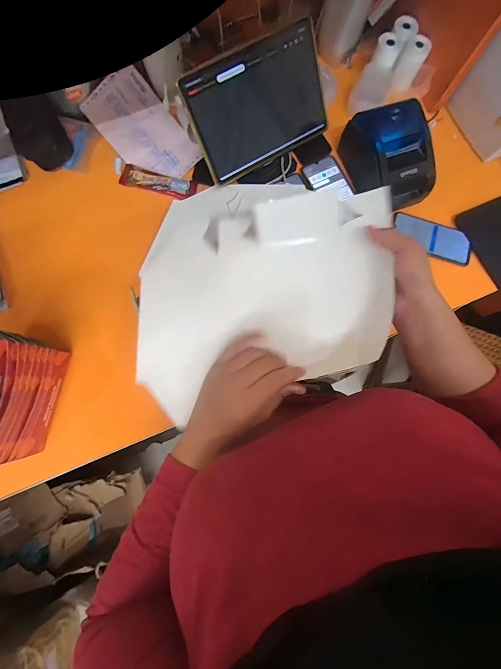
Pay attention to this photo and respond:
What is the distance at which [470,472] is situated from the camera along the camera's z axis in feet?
0.651

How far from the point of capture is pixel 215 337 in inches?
16.00

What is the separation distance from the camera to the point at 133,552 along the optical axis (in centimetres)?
29.2

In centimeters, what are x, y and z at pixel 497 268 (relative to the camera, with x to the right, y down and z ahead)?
(103.4, -27.8, 121.5)

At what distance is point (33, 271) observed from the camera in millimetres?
605

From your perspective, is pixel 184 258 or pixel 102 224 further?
pixel 102 224

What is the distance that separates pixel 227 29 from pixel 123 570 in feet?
2.882

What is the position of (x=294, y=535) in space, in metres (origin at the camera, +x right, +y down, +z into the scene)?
(0.032, 0.144, 0.208)

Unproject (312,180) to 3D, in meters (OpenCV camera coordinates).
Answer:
(0.130, -0.323, 0.611)

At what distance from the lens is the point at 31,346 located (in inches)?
16.85

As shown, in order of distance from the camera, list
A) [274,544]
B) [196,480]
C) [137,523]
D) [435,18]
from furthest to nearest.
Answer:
[435,18]
[137,523]
[196,480]
[274,544]

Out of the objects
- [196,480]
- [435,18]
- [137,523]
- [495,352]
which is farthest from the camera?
[495,352]

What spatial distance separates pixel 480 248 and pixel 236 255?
1.298 meters

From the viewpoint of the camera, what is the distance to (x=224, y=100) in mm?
542

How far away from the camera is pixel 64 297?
2.172 feet

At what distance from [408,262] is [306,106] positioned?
1.386 ft

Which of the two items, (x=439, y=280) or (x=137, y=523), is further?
(x=439, y=280)

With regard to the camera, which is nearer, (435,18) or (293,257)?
(293,257)

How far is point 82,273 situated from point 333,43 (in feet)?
2.484

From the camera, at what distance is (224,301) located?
0.407m

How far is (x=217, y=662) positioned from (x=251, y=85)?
72.6cm

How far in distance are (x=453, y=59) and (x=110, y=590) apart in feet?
3.272

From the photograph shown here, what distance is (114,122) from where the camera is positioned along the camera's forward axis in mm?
612
